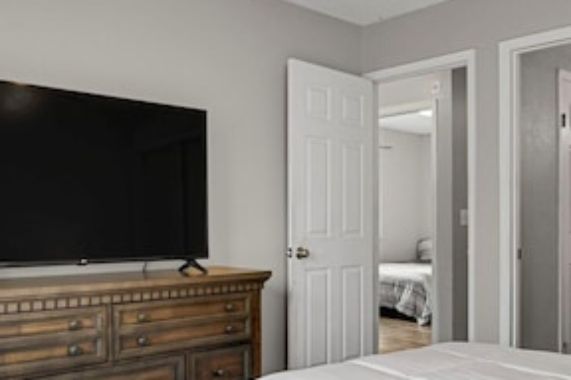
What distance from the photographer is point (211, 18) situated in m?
3.64

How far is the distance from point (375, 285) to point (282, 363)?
2.89 ft

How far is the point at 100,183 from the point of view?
287 centimetres

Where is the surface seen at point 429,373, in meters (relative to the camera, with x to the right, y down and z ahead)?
(0.43, 0.54, 1.87)

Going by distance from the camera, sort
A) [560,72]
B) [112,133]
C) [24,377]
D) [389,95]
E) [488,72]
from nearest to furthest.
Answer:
[24,377] < [112,133] < [488,72] < [560,72] < [389,95]

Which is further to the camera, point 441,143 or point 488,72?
point 441,143

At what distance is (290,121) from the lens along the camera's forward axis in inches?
152

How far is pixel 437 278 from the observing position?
4747mm

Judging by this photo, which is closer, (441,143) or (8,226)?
(8,226)

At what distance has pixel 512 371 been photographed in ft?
6.20

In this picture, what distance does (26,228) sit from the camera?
2.65 meters

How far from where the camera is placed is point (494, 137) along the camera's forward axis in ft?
12.0

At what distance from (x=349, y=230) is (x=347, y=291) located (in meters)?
0.40

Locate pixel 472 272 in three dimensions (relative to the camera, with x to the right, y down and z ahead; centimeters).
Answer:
(110, 49, 372)

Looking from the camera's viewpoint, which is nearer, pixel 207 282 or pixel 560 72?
pixel 207 282

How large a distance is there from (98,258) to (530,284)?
2.72 meters

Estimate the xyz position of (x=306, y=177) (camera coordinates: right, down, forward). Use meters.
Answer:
(0.13, -0.08, 3.92)

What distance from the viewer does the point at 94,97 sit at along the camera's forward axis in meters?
2.86

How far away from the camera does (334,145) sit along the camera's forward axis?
4.08 metres

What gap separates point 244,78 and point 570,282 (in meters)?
2.66

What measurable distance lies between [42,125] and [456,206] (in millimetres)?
3034

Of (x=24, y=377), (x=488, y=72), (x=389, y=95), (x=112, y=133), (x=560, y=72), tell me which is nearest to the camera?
(x=24, y=377)

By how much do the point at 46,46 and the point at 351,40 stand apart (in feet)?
7.06
